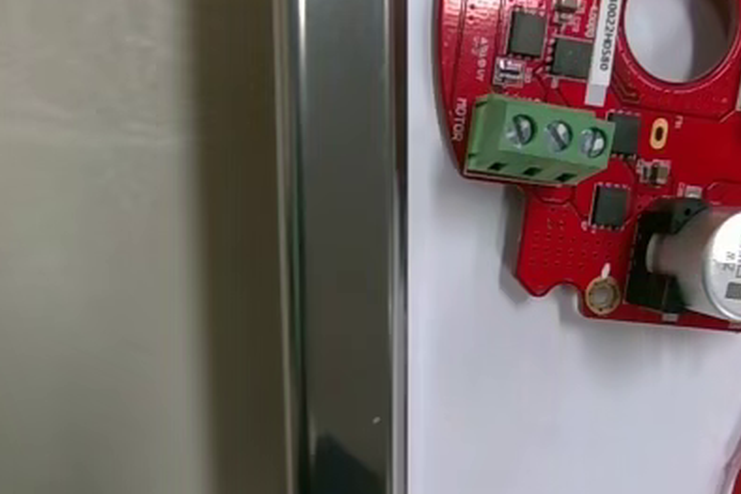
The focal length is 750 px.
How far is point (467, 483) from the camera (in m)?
0.129
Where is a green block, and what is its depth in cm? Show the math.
Pixel: (499, 136)
Edge pixels: (471, 132), (610, 156)
Size in pixels = sqrt((610 - 471)**2 + (156 - 132)**2) = 141 px
True size ~ 2.1 cm
Depth = focal length * true size / size in pixels = 750 * 2.1 / 141 = 11.2 cm
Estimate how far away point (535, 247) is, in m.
0.119
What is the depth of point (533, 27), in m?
0.110
